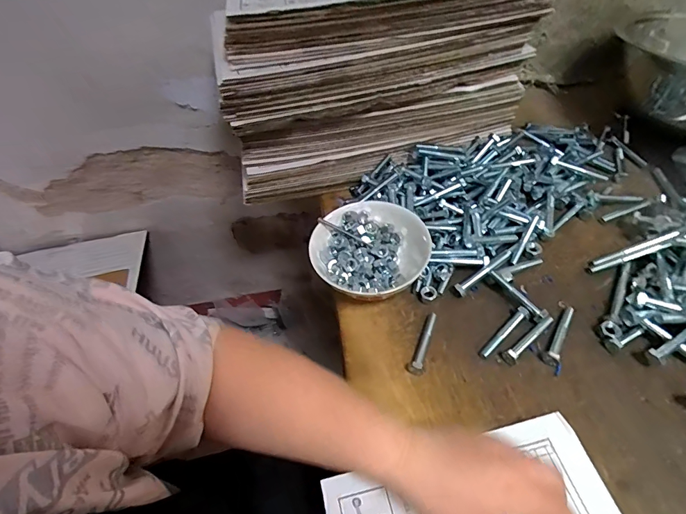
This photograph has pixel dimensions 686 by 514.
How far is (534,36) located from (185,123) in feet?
2.077

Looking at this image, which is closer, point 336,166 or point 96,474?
point 96,474

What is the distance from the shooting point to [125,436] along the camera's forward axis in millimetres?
218

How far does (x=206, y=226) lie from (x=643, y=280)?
830 mm

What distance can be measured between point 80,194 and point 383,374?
77.3 cm

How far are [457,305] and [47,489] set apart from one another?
38.1cm

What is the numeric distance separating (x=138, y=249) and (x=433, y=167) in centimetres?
74.1

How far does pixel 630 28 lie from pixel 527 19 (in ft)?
0.902

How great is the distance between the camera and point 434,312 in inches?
17.06

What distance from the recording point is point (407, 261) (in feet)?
1.509

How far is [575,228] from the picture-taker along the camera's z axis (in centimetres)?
49.8

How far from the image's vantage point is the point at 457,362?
39.9cm

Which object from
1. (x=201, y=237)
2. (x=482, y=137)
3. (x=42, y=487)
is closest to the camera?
(x=42, y=487)

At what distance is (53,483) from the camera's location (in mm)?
153

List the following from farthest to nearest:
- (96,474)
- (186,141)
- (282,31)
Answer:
(186,141) → (282,31) → (96,474)

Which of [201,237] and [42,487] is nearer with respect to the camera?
[42,487]

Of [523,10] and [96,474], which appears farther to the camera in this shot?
[523,10]

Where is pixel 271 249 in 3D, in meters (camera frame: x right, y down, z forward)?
(-0.182, -0.018, 0.993)

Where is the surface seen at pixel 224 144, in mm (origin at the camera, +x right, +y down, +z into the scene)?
(-236, -224, 783)

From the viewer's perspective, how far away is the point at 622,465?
1.079 feet

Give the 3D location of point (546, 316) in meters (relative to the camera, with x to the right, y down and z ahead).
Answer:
(0.213, 0.062, 0.412)

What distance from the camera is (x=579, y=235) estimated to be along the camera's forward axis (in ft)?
1.619

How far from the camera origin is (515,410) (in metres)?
0.364
